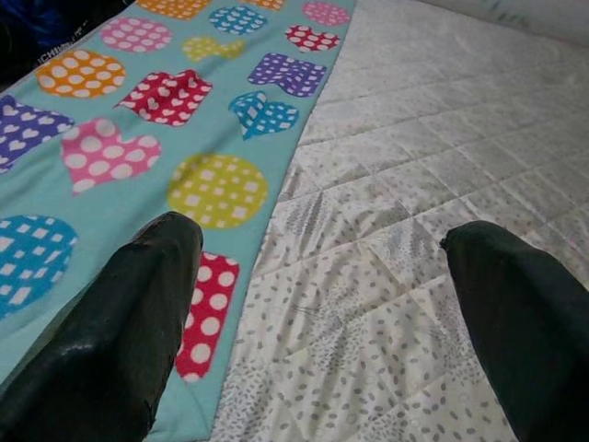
Operator: Which sits in front relative to the camera, the quilted mattress seen at x=442, y=156 or the turquoise blanket seen at x=121, y=137?
(a) the turquoise blanket (b) the quilted mattress
Robot: a
Operator: Which sits in front relative to the camera, point x=12, y=110 or point x=387, y=135?
(a) point x=12, y=110 (b) point x=387, y=135
Robot: a
Operator: Which sits in front relative to the camera, point x=169, y=419 or point x=13, y=120?
(a) point x=169, y=419 (b) point x=13, y=120
Robot: a
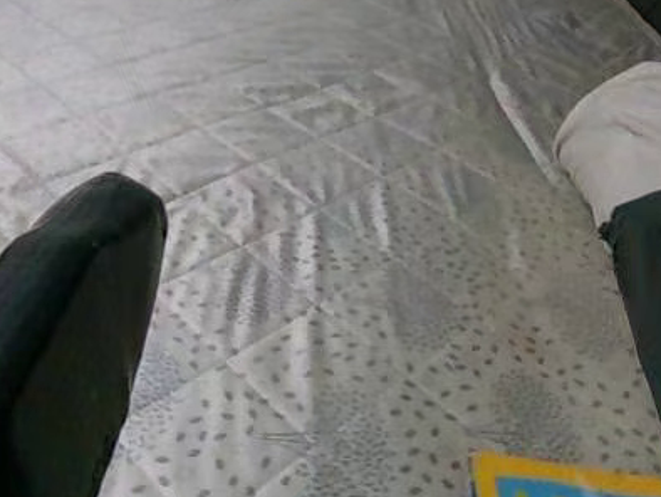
Operator: Which sits in front relative to the camera, point x=416, y=371 or point x=130, y=68?
(a) point x=130, y=68 (b) point x=416, y=371
Robot: b
Operator: Which sits in front relative to the camera, point x=294, y=138 or point x=551, y=99?
(a) point x=294, y=138 (b) point x=551, y=99
Robot: a
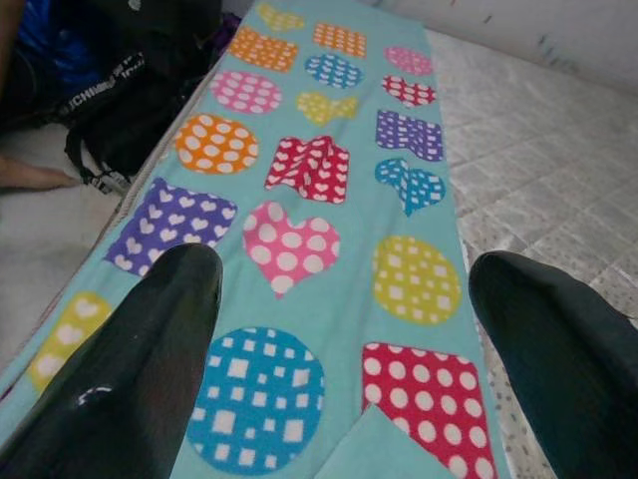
Operator: Which sits in front relative to the camera, the blue dotted circle seen at x=253, y=400 or point x=586, y=81?
(a) the blue dotted circle seen at x=253, y=400 (b) point x=586, y=81
Robot: a
Operator: Which sits in front relative to the camera, point x=484, y=206 or point x=10, y=300?
(a) point x=484, y=206 (b) point x=10, y=300
Robot: a
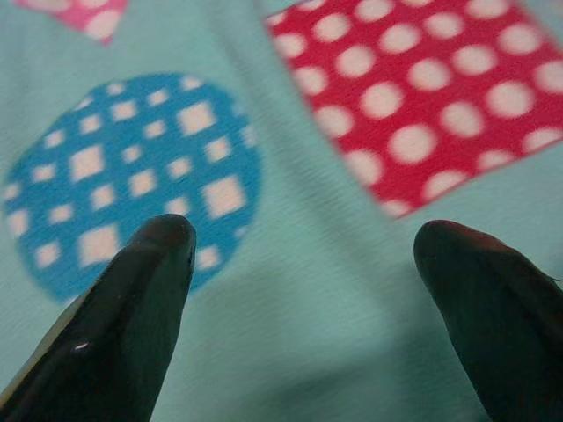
Operator: Which sits in front relative to the camera, point x=528, y=323 or the red dotted square seen at x=422, y=98?
(a) the red dotted square seen at x=422, y=98 (b) point x=528, y=323
Robot: b
